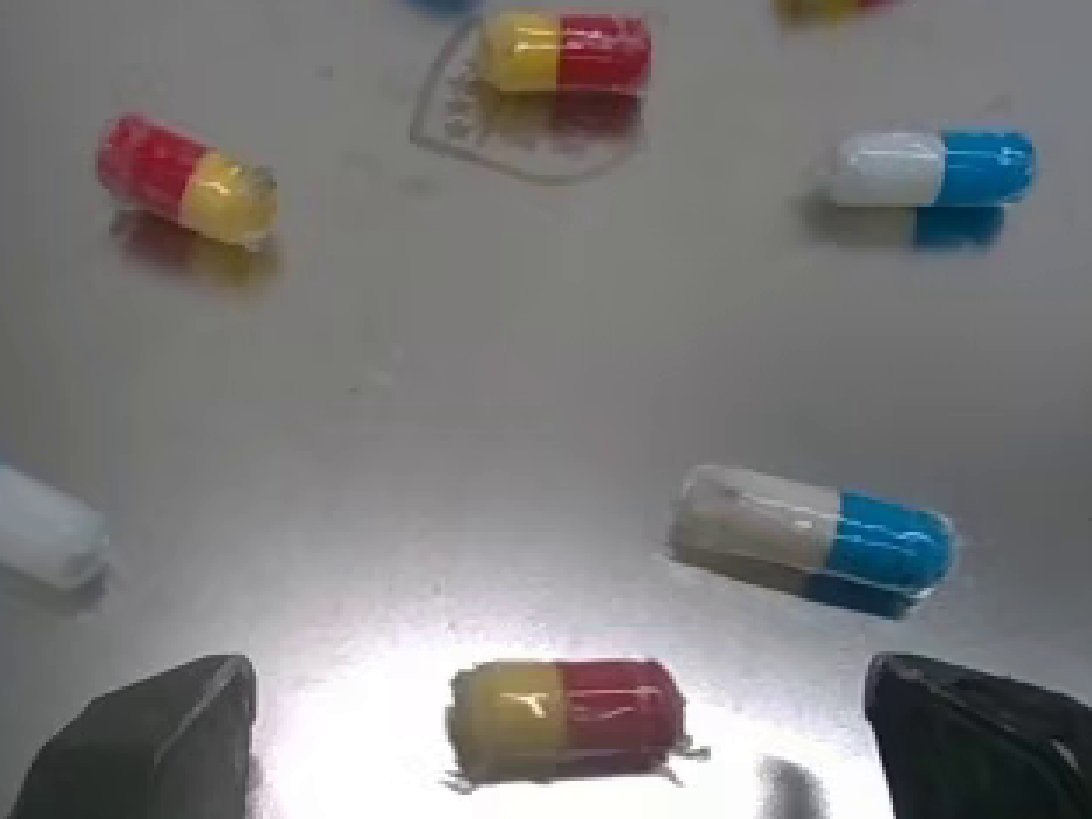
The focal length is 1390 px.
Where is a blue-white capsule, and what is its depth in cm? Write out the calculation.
Position in the image: (883, 166)
Edges: (831, 168), (1034, 168)
Apparent size = 1034 − 831 = 203 px
True size ≈ 2.0 cm
Depth = focal length × true size ÷ apparent size = 1390 × 2.0 ÷ 203 = 13.7 cm
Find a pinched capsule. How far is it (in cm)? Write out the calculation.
Position in the image: (152, 166)
Edges: (100, 144), (273, 220)
Apparent size = √((273 − 100)² + (220 − 144)²) = 189 px
True size ≈ 1.9 cm
Depth = focal length × true size ÷ apparent size = 1390 × 1.9 ÷ 189 = 14.0 cm
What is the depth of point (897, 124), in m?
0.15
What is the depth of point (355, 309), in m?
0.13
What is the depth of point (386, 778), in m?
0.11
